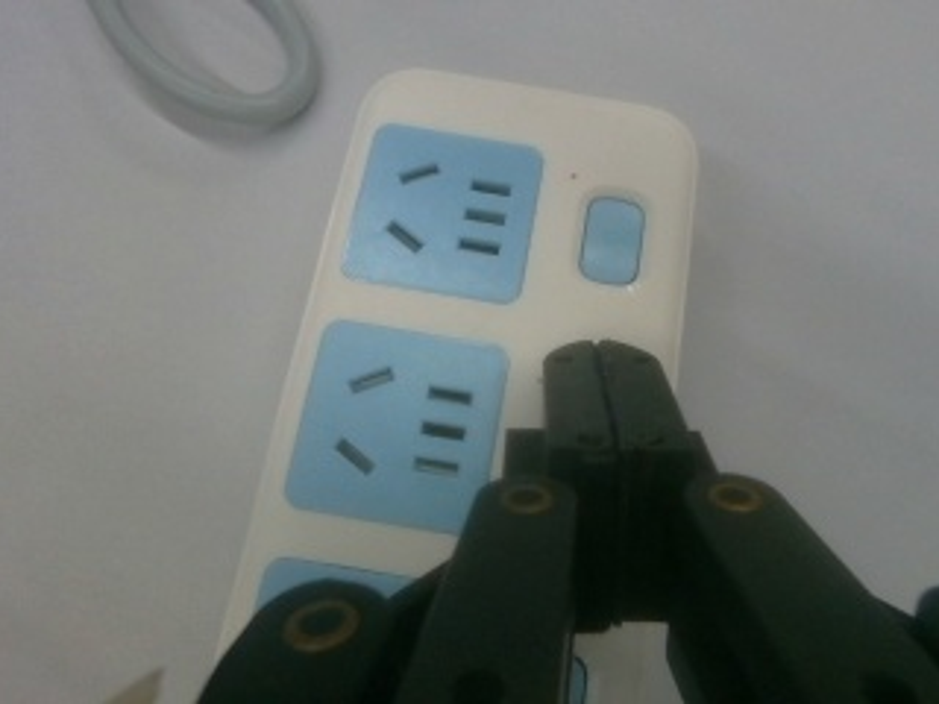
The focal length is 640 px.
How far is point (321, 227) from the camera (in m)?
0.153
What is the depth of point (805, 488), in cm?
14.4
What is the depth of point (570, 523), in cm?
6.7
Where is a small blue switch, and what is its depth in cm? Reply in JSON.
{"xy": [614, 239], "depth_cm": 12.5}
